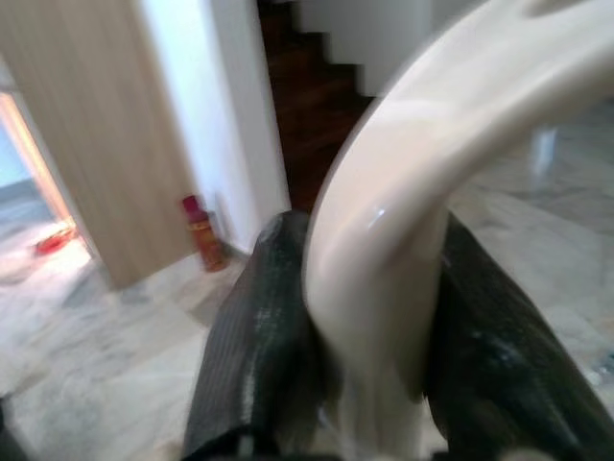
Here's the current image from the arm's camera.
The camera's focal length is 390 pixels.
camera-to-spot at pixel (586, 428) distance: 80 mm.
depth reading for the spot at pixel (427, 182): 78 mm.
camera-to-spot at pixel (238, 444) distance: 87 mm.
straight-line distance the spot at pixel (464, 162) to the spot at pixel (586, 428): 60 mm.
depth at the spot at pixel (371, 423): 74 mm.
